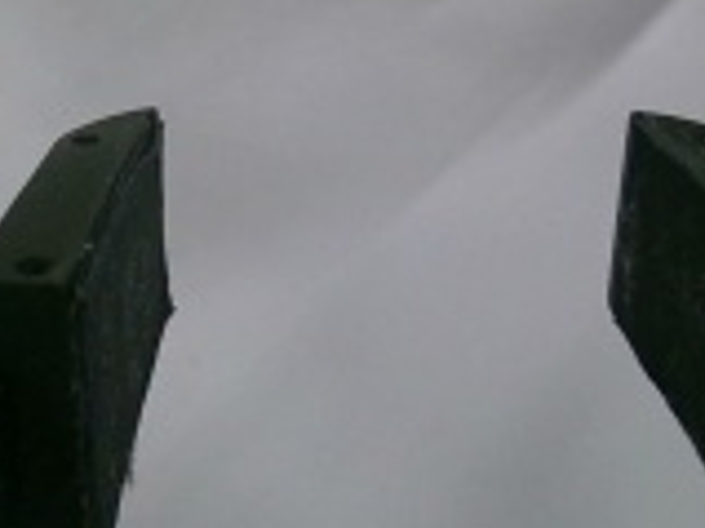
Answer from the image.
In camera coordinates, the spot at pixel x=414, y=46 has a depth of 9.2 inches.
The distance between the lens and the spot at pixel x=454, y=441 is 7.8 inches.
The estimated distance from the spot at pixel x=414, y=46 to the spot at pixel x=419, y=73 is 0.3 inches.
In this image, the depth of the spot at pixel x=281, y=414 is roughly 7.4 inches.
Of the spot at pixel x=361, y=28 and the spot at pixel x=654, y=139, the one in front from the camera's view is the spot at pixel x=654, y=139.
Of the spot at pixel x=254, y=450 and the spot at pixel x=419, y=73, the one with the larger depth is the spot at pixel x=419, y=73.
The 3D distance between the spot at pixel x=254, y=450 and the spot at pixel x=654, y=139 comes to 4.4 inches.
